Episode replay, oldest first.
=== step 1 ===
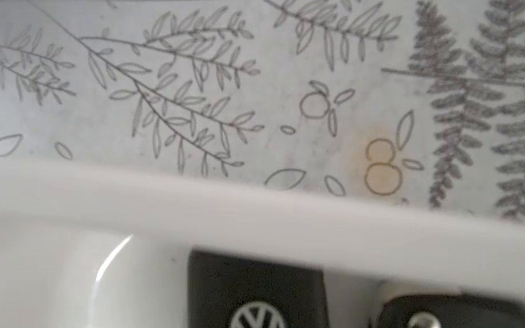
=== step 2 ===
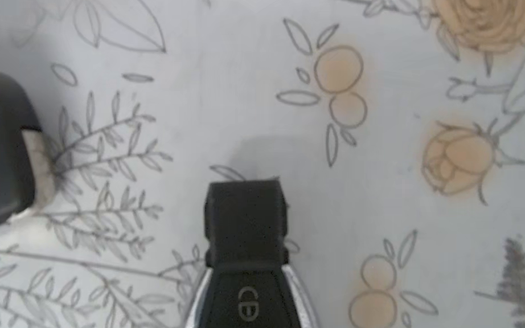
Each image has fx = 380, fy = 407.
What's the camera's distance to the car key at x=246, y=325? about 8.4 cm
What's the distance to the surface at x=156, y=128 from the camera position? about 10.1 cm
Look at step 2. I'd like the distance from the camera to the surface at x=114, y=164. about 10.0 cm
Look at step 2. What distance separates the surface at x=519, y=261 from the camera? about 10.5 cm
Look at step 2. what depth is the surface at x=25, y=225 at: about 9.8 cm
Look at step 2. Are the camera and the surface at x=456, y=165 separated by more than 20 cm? no
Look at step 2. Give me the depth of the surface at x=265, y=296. about 8.6 cm
